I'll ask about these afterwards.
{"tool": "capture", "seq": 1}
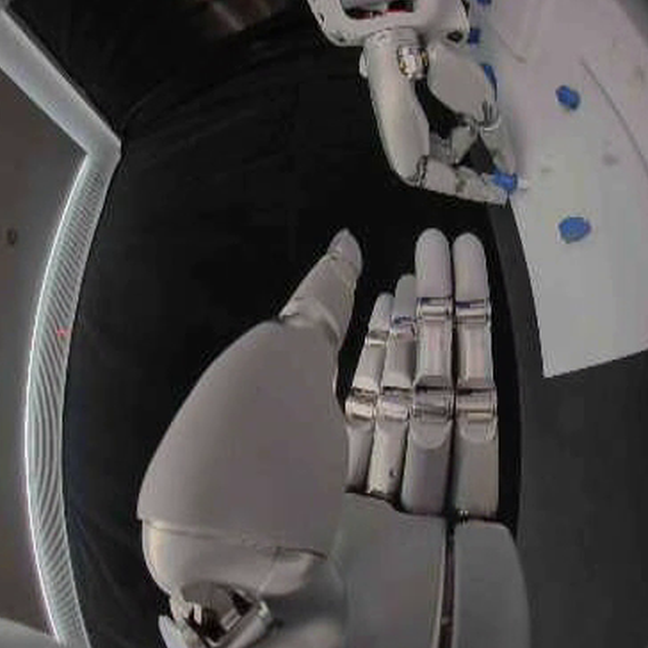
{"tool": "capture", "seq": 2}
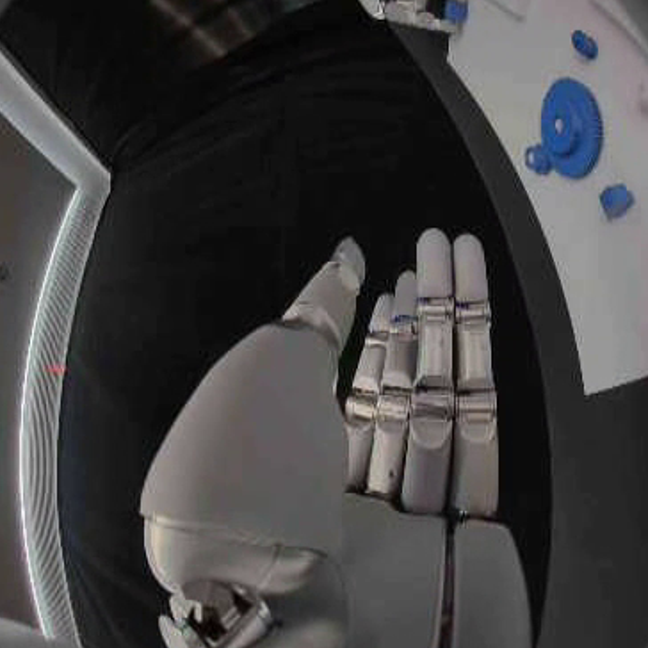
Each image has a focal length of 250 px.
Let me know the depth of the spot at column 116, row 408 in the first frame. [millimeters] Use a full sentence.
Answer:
The depth at the spot at column 116, row 408 in the first frame is 744 mm.
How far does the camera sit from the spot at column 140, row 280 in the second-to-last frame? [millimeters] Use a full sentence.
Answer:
Seen from the camera, the spot at column 140, row 280 in the second-to-last frame lies at a depth of 862 mm.
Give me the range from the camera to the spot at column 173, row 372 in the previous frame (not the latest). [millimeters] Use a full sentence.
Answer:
The distance between the lens and the spot at column 173, row 372 in the previous frame (not the latest) is 736 mm.
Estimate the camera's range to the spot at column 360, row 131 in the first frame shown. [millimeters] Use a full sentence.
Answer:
The camera sees the spot at column 360, row 131 in the first frame shown at a depth of 846 mm.
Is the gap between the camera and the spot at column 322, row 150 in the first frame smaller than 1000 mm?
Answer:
Yep.
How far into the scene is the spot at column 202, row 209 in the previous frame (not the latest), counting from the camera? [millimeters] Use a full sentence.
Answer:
Looking through the camera, the spot at column 202, row 209 in the previous frame (not the latest) is about 884 mm away.
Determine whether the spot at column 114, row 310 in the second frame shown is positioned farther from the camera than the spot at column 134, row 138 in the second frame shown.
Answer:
Nope.
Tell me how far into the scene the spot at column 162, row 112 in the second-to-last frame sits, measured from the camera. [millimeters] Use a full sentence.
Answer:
Seen from the camera, the spot at column 162, row 112 in the second-to-last frame lies at a depth of 1153 mm.
